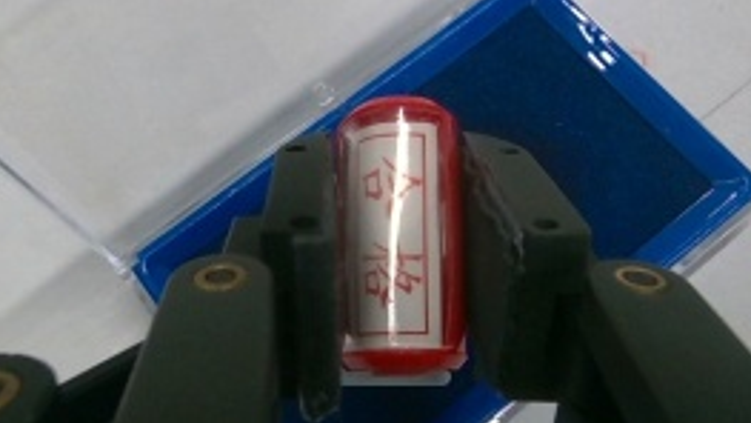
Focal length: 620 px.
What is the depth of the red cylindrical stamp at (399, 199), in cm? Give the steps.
Physical size ~ 4.7 cm
Endpoints: (397, 98), (404, 372)
Size in the image = sqrt((404 - 397)**2 + (372 - 98)**2) = 274 px
Distance = focal length * physical size / size in the image = 620 * 4.7 / 274 = 10.6 cm
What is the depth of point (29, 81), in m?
0.185
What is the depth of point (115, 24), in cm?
18.8
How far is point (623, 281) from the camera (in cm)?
7.9
